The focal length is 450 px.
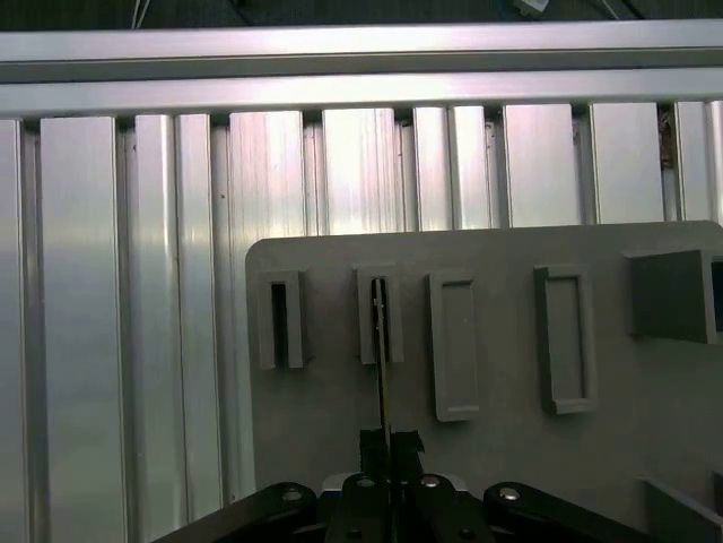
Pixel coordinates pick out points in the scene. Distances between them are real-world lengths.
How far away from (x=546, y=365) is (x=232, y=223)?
0.145 metres

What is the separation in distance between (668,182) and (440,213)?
0.109m

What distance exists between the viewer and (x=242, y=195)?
193mm

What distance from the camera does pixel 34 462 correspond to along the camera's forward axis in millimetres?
186

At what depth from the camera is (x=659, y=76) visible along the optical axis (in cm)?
20.2

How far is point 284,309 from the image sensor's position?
171 mm

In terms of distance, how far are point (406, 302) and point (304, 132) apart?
87mm

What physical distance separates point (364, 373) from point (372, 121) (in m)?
0.109

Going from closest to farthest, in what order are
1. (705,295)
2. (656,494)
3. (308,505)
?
1. (308,505)
2. (705,295)
3. (656,494)

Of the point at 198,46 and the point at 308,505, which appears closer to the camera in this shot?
the point at 308,505

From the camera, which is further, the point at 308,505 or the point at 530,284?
the point at 530,284

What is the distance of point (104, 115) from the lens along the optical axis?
0.633 feet

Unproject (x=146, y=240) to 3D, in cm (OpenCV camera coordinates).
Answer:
(-9.1, -1.6, 19.1)

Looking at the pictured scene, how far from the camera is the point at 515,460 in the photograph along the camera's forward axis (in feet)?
0.606

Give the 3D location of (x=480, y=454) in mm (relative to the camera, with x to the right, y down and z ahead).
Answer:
(50, 73, 184)

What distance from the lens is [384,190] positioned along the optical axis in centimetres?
19.5

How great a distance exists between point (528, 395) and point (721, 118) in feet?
0.508

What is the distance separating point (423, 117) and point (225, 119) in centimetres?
8.7

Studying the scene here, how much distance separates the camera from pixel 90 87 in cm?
19.1

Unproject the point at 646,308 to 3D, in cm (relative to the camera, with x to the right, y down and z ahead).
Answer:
(11.7, 1.2, 18.1)

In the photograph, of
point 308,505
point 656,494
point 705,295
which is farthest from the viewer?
point 656,494

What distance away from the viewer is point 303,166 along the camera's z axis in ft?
0.640
